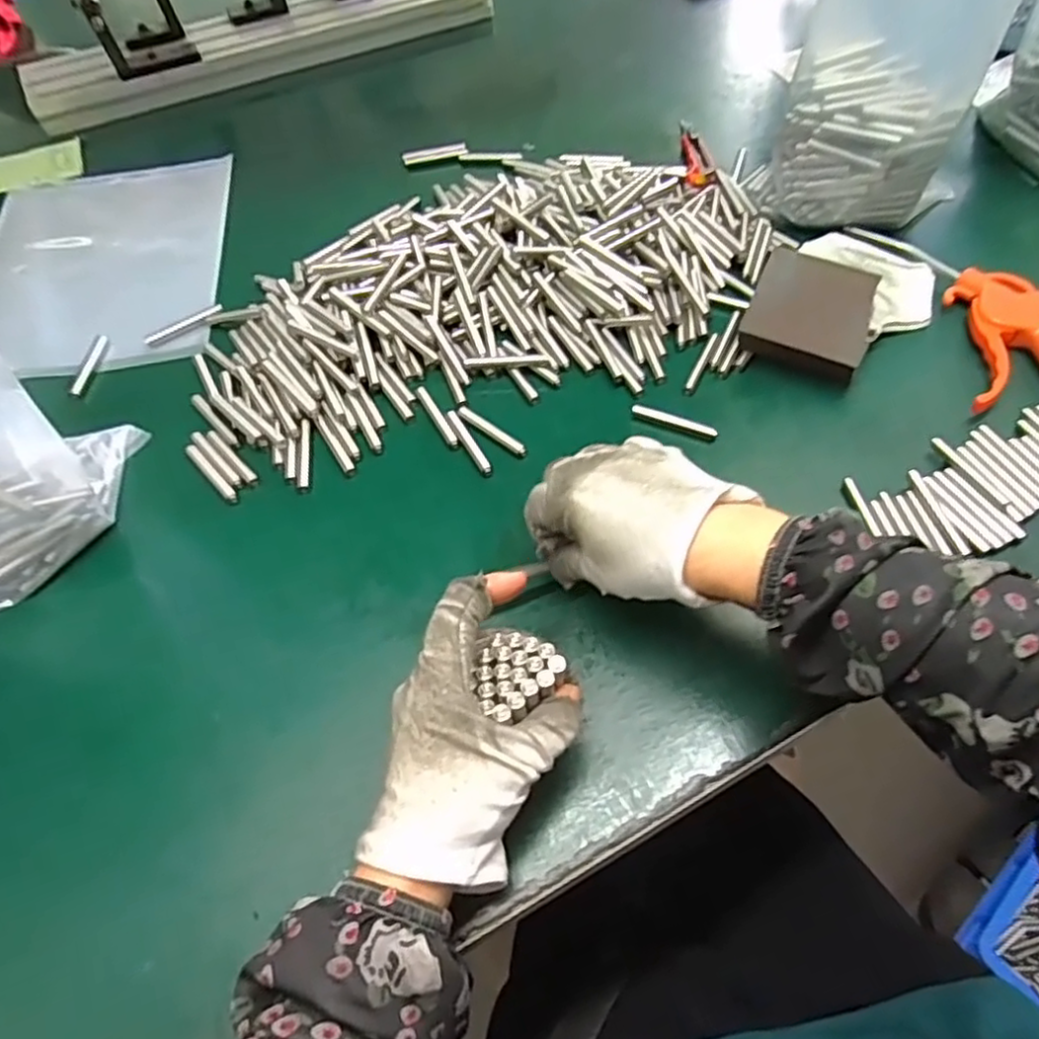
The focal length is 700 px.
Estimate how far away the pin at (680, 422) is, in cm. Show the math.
Opposite edges: (631, 409), (718, 436)
Actual size ~ 5.9 cm
Size in the image = sqrt((718 - 631)**2 + (436 - 409)**2) = 91 px
Depth = focal length * actual size / size in the image = 700 * 5.9 / 91 = 45.4 cm
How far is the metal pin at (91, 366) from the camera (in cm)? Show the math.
Opposite edges: (106, 335), (72, 397)
Actual size ~ 5.1 cm
Size in the image = sqrt((106 - 72)**2 + (397 - 335)**2) = 71 px
Depth = focal length * actual size / size in the image = 700 * 5.1 / 71 = 50.3 cm
